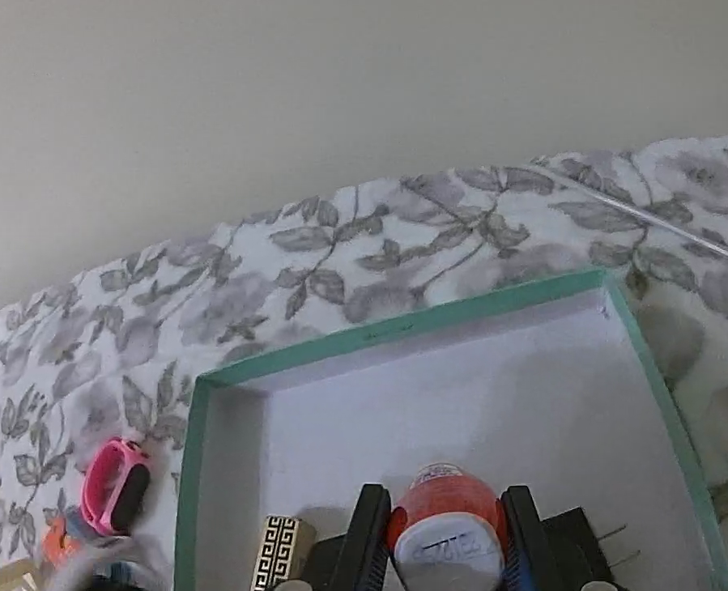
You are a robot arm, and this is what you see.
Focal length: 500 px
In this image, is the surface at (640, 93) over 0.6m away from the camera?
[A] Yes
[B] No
B
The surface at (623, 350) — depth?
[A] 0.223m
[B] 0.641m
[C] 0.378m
A
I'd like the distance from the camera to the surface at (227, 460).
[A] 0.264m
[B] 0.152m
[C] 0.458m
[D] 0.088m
A
